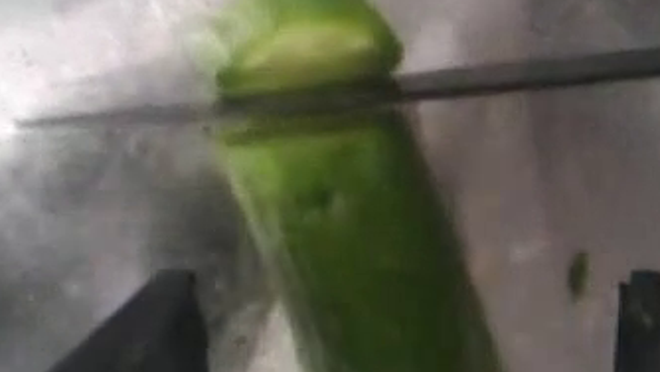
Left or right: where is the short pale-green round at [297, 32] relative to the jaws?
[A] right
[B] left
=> [B] left
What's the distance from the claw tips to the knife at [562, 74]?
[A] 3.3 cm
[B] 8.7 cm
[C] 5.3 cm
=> [C] 5.3 cm
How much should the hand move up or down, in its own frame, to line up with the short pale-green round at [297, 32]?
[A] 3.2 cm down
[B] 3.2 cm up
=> [B] 3.2 cm up
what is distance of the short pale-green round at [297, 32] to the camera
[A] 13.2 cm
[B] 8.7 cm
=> [A] 13.2 cm
